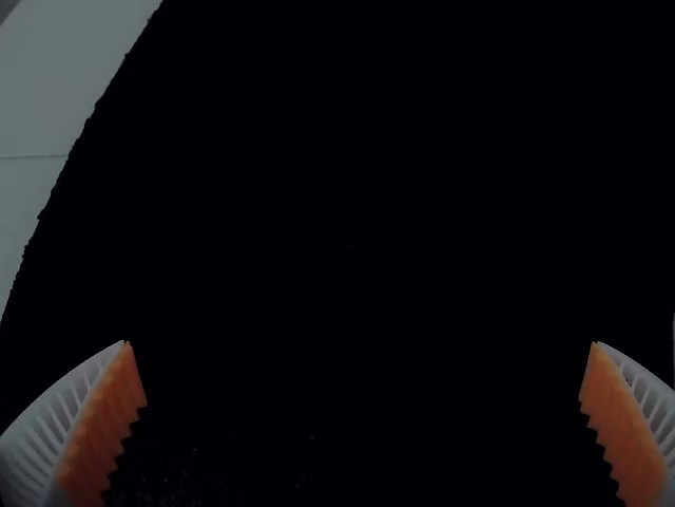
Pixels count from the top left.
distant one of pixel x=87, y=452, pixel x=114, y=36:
pixel x=114, y=36
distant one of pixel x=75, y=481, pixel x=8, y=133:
pixel x=8, y=133
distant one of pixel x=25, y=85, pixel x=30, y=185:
pixel x=25, y=85
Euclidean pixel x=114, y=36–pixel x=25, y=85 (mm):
72
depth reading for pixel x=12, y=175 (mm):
272
